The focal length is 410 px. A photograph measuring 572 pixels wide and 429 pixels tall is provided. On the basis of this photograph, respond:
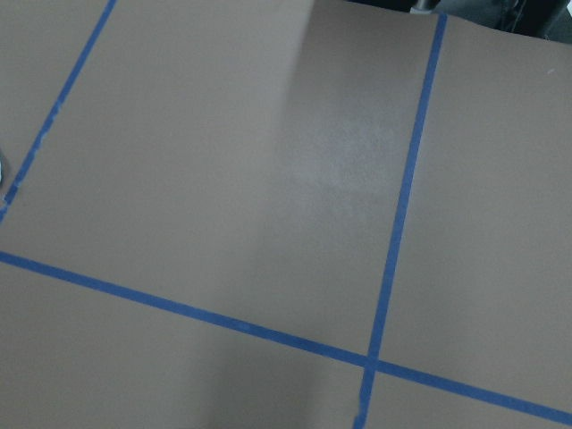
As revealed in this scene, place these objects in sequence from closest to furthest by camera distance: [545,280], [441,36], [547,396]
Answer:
[547,396], [545,280], [441,36]

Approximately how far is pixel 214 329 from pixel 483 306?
254mm

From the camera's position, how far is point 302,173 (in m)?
0.439

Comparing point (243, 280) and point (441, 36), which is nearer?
point (243, 280)

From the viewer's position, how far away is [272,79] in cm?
47.7

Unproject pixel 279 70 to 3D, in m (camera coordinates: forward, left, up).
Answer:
(0.482, 0.009, 0.167)

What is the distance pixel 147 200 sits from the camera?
43.3 cm

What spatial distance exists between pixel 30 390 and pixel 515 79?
590 mm

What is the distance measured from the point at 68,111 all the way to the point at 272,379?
37.0 cm

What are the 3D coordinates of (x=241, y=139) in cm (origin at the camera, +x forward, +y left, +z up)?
(45.4, 5.0, 8.1)

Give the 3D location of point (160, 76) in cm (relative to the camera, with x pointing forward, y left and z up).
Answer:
(48.3, 14.8, 16.0)

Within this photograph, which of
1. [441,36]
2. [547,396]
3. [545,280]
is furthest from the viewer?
[441,36]

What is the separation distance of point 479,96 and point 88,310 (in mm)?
467

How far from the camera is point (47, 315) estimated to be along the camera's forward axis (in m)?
0.397

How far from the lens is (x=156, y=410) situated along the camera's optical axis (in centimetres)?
36.8

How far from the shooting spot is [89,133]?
0.461 metres

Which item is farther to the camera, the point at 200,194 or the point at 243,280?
the point at 200,194

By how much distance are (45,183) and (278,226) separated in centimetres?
25.6

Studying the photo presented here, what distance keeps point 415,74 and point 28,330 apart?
1.587 feet

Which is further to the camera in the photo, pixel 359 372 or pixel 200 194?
pixel 200 194

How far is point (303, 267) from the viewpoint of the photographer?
0.405 m

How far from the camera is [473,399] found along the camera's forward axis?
363 mm

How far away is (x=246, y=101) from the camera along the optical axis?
1.539 ft
